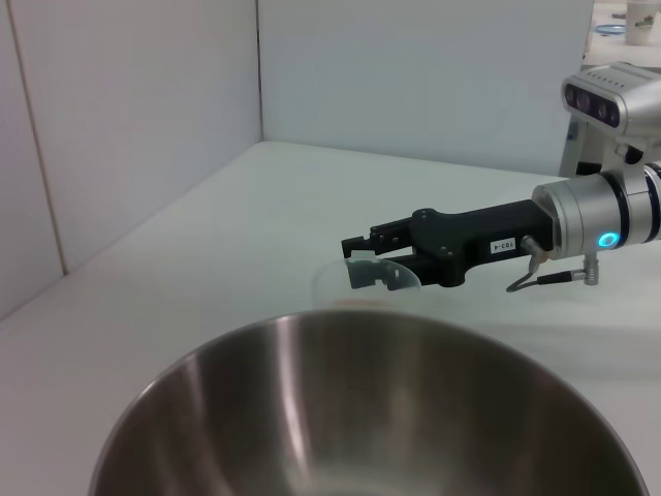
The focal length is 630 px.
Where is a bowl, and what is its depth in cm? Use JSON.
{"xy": [332, 402], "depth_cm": 36.1}
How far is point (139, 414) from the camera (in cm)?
28.5
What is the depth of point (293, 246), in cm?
60.8
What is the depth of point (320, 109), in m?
0.829
